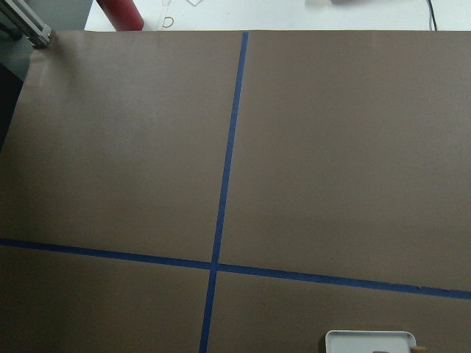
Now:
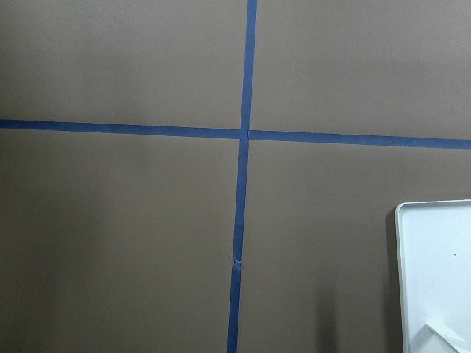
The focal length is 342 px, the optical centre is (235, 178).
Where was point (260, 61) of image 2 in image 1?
[229, 213]
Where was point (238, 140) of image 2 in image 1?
[208, 271]
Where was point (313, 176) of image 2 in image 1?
[263, 304]
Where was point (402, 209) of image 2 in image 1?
[330, 335]
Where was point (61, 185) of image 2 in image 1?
[73, 297]
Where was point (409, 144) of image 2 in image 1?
[336, 282]
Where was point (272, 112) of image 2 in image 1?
[235, 251]
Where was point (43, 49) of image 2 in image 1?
[78, 194]
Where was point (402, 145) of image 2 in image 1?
[330, 283]
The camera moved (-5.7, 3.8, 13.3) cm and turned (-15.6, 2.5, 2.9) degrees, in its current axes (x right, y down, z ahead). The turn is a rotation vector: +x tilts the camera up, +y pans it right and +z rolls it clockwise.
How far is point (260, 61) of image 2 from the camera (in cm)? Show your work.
Match in image 1: (229, 213)
Lens distortion: small
With the camera's turn undone = (229, 213) rotated by (15.6, -2.5, -2.9) degrees = (213, 120)
Shift in y = 120 − 61 = 59 px
Pixels from centre = 120 − 178 = -58 px
Depth = (focal length × move down − pixels from centre × move ahead) / shift = (342 × 3.8 − (-58) × 13.3) / 59 = (1299.6 − (-771.4)) / 59 = 2071 / 59 = 35.1 cm
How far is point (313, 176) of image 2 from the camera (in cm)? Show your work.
Match in image 1: (263, 304)
Lens distortion: small
With the camera's turn undone = (263, 304) rotated by (15.6, -2.5, -2.9) degrees = (250, 204)
Shift in x = 250 − 313 = -63 px
Pixels from centre = 250 − 235 = 15 px
Depth = (focal length × move right − pixels from centre × move ahead) / shift = (342 × (-5.7) − 15 × 13.3) / (-63) = (-1949.4 − 199.5) / (-63) = -2148.9 / (-63) = 34.1 cm
